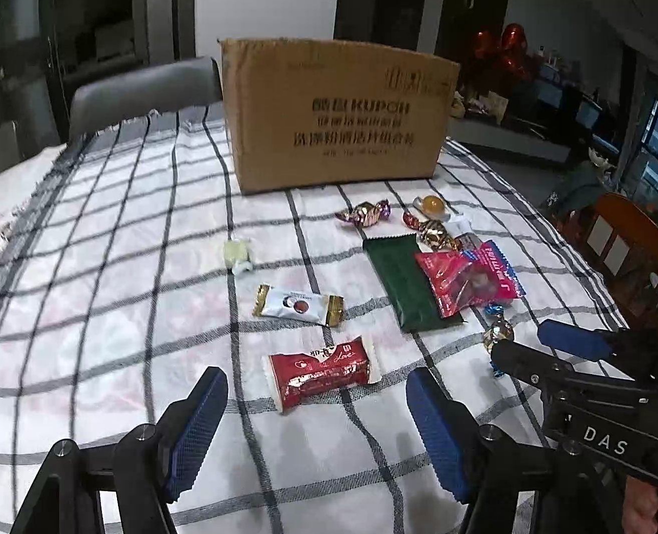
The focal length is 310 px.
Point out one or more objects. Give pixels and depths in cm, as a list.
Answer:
- red wrapped snack (321, 370): 16.0 cm

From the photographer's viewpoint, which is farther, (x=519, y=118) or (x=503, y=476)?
(x=519, y=118)

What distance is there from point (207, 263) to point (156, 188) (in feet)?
0.511

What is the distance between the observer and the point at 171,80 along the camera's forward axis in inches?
20.64

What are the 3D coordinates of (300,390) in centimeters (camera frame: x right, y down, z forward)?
(-1.5, 6.6, 15.6)

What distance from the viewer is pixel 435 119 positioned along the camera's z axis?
303mm

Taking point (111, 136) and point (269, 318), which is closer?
point (269, 318)

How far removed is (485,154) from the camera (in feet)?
8.015

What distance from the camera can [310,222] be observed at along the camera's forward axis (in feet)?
0.913

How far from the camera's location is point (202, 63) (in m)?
0.534

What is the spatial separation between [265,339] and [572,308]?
29.4 cm

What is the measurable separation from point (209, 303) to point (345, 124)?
20.6 centimetres

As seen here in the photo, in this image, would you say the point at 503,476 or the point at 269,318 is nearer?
the point at 503,476

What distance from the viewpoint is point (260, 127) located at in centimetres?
25.0

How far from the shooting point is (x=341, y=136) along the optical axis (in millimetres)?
285

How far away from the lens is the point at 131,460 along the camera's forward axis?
5.7cm

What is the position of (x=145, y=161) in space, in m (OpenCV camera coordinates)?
(-0.254, -0.155, 0.359)

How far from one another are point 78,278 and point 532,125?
11.732 ft
